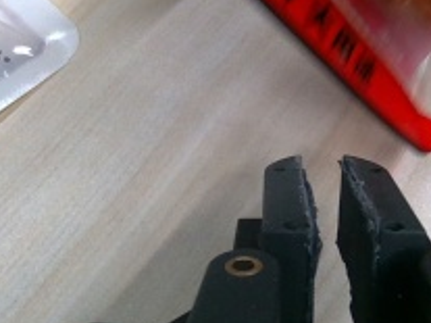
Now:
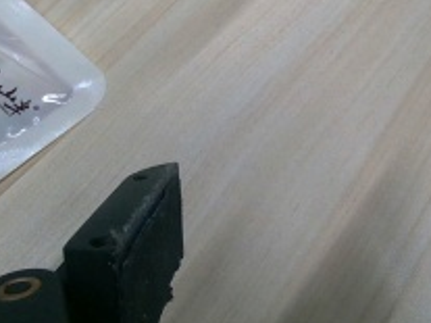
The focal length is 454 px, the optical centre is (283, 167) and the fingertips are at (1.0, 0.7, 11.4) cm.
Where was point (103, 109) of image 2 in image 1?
[76, 62]
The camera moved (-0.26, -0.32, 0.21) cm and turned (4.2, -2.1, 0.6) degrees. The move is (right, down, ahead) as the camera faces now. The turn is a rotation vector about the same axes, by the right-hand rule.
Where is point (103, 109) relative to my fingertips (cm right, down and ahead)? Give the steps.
Same point in image 1: (76, 62)
Lens distortion: small
With the camera's turn undone = (76, 62) rotated by (-4.2, 2.1, -0.6) degrees = (98, 100)
Parallax in y = 100 - 109 = -9 px, too small to triangulate
Estimated depth ~ 13.8 cm
Right of the camera = (x - centre x) * depth / focal length = (103 - 283) * 13.8 / 454 = -5.5 cm
Down from the camera = (y - centre y) * depth / focal length = (109 - 167) * 13.8 / 454 = -1.8 cm
From the fingertips = (right, down, depth) - fingertips = (-5.5, -1.8, 13.8) - (1.0, 0.7, 11.4) = (-6.5, -2.5, 2.4) cm
Between the fingers? no
